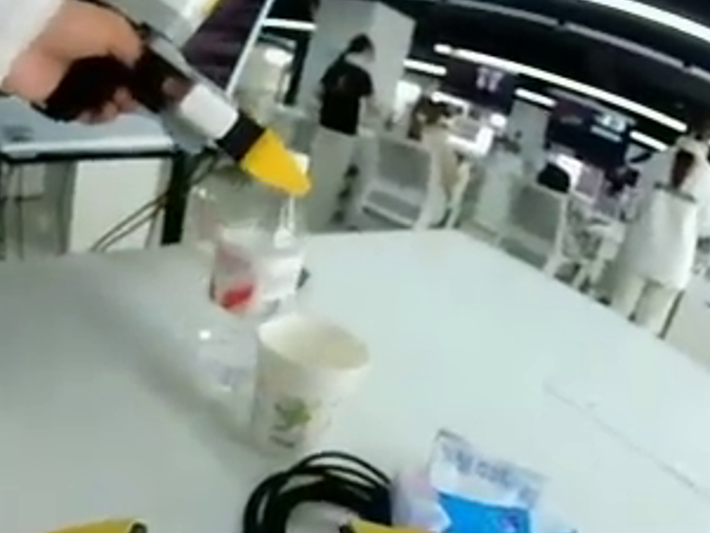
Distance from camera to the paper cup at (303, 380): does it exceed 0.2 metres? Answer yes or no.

yes

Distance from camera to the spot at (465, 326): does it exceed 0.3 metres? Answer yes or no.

yes

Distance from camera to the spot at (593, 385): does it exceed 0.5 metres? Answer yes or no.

yes

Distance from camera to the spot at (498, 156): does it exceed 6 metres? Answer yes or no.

no

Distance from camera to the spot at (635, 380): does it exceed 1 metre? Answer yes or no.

no

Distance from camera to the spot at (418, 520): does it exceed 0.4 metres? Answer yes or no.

no

